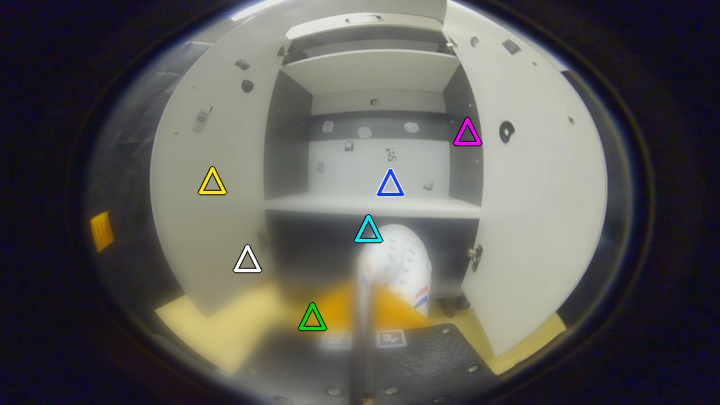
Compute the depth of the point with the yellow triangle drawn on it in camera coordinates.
8.9 in
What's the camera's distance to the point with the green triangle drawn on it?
3.5 in
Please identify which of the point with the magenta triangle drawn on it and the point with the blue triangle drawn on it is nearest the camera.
the point with the magenta triangle drawn on it
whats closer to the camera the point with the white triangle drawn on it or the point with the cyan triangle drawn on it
the point with the white triangle drawn on it
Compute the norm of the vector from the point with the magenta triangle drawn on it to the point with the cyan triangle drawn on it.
19.2 in
